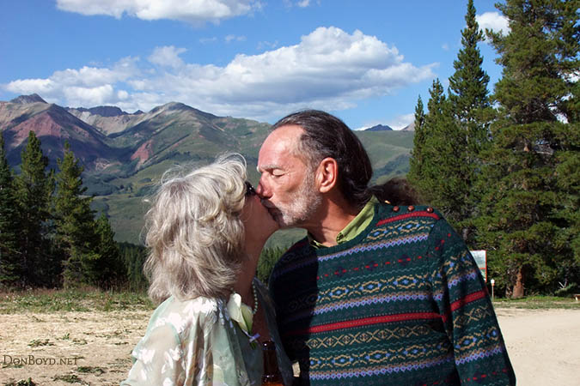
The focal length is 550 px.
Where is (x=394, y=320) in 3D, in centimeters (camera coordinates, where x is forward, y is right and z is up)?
(228, 44, -53)

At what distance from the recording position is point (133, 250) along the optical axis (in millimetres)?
79938

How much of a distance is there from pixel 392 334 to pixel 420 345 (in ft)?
0.40

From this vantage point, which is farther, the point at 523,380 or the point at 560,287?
the point at 560,287

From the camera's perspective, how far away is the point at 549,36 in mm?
30906

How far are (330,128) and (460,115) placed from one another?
3952 centimetres

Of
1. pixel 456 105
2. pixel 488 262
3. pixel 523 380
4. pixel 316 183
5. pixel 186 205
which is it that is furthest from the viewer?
pixel 456 105

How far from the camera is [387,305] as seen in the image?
7.52 feet

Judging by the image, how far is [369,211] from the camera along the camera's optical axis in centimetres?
258

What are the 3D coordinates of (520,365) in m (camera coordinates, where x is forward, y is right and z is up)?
(10.73, 4.52, -3.40)

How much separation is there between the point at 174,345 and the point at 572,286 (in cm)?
3623

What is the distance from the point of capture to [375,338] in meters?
2.30

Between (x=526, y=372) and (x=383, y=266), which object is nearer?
(x=383, y=266)

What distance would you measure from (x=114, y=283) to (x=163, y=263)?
25164 mm

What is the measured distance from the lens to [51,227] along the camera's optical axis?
56344mm

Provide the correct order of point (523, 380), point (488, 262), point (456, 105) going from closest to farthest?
point (523, 380), point (488, 262), point (456, 105)

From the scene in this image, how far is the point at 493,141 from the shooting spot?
35094 mm

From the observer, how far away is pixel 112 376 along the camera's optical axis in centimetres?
745

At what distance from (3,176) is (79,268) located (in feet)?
36.3

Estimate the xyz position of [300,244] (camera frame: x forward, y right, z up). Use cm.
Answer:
(277, 5, -26)

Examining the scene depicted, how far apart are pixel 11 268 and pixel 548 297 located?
140 feet

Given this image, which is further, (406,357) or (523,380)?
(523,380)

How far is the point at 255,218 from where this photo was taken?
2.41 meters
